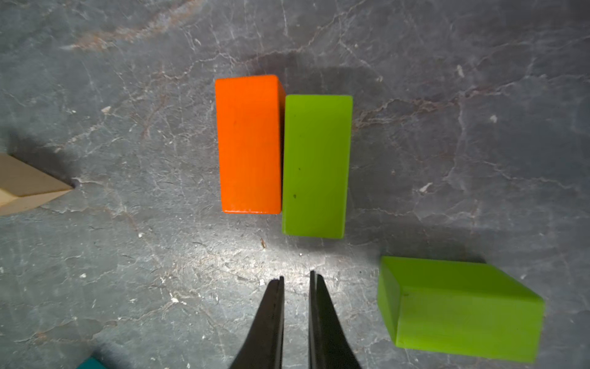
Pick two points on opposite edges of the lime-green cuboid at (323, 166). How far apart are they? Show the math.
Actual size ≈ 3.0 cm
Endpoints: (283, 165), (349, 167)
Apparent size = √((349 − 283)² + (167 − 165)²) = 66 px
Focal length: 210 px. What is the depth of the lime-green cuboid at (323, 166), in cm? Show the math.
Depth = focal length × actual size / apparent size = 210 × 3.0 / 66 = 9.5 cm
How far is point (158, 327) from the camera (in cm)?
15.0
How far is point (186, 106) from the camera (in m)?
0.13
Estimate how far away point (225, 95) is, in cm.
9.7
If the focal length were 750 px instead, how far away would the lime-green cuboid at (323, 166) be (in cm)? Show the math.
Depth = focal length × actual size / apparent size = 750 × 3.0 / 66 = 34.1 cm
